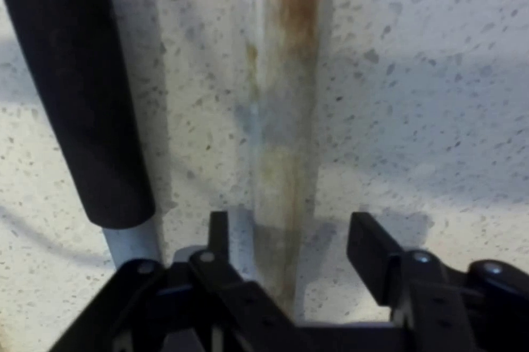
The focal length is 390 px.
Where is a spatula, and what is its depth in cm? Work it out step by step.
Position in the image: (85, 122)
Edges: (57, 139), (133, 112)
Apparent span = sqrt((133 - 57)^2 + (139 - 112)^2) = 81 px
Actual span ≈ 2.6 cm
Depth = focal length * actual span / apparent span = 390 * 2.6 / 81 = 12.5 cm
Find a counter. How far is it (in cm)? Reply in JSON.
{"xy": [485, 32], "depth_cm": 13.9}
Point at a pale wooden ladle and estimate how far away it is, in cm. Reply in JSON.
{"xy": [282, 154], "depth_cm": 14.7}
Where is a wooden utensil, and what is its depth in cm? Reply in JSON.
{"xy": [280, 176], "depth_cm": 15.3}
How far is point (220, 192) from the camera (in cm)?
16.6
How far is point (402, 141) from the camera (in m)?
0.162
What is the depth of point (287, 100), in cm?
13.6
